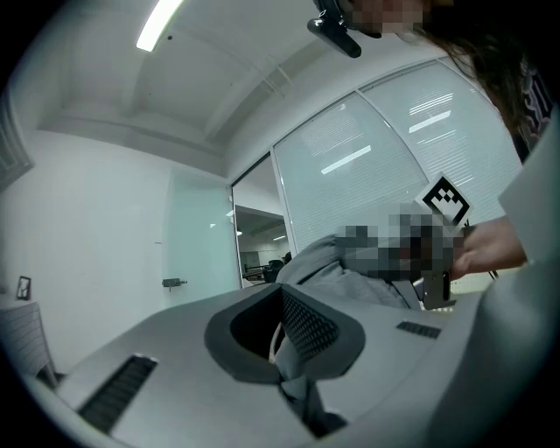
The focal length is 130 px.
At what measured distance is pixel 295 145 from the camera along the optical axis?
49.13 inches

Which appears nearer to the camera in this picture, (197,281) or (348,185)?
(348,185)

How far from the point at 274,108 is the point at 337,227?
1.83m

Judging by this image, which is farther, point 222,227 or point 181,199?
point 222,227

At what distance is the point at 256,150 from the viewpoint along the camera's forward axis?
64.02 inches

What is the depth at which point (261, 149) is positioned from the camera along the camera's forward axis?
157.4 centimetres

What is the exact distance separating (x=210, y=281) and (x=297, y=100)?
2410 millimetres

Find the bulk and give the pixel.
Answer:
(325, 263)

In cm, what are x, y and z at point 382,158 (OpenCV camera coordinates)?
(71.4, -43.4, 72.9)

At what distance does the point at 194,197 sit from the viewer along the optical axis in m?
1.49

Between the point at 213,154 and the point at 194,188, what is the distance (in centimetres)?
89.0

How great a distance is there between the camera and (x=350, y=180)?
87.6 cm

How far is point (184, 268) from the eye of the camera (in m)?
1.17

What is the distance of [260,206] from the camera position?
2.60 meters

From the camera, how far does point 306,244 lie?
1.05 metres

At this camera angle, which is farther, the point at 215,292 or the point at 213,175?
the point at 213,175

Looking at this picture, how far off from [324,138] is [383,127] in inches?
19.93

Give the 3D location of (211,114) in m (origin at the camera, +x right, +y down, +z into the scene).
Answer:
(-1.162, -1.819, 1.722)
